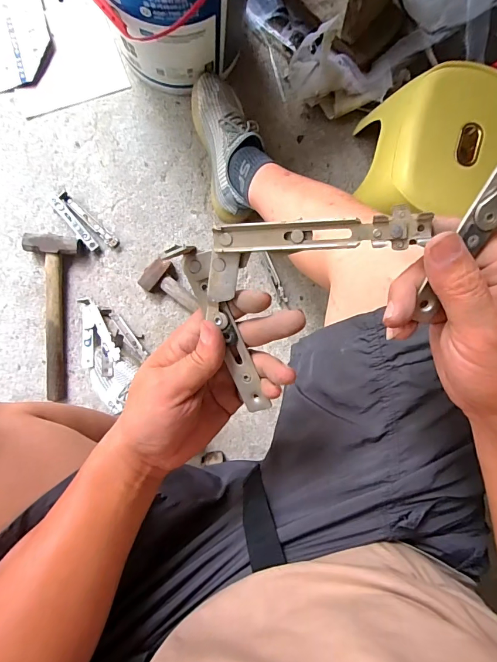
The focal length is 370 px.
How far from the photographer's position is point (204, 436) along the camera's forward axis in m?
0.321

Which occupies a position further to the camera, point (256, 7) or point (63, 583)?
point (256, 7)

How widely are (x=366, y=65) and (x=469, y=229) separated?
2.477 ft

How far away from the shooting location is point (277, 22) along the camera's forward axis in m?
0.819

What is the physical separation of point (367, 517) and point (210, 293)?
0.270m

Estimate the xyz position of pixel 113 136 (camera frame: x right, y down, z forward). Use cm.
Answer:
(-29.0, -42.0, 79.8)

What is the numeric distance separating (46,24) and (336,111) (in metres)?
0.641

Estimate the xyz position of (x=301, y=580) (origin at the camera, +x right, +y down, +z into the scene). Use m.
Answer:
(0.046, 0.214, 0.318)

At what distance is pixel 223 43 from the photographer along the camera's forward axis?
0.698 m

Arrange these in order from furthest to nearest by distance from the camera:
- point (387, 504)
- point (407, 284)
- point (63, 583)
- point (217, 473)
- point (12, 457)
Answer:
point (217, 473) → point (387, 504) → point (12, 457) → point (63, 583) → point (407, 284)

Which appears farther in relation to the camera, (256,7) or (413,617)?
(256,7)

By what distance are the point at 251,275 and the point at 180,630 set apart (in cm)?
64.3

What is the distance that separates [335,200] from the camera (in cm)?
52.0

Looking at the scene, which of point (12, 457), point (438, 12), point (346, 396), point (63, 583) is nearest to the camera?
point (63, 583)

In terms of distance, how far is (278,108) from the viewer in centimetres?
82.3

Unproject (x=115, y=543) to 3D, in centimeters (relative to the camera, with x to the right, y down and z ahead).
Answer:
(-10.5, 16.8, 29.3)

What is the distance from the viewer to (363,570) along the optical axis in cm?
31.5

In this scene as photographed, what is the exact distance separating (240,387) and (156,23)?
651 mm

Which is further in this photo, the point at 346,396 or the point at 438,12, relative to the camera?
the point at 438,12

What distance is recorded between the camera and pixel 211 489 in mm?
455

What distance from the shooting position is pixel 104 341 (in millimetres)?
756

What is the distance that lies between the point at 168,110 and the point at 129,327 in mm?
482

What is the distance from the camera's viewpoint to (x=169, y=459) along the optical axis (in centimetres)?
30.0
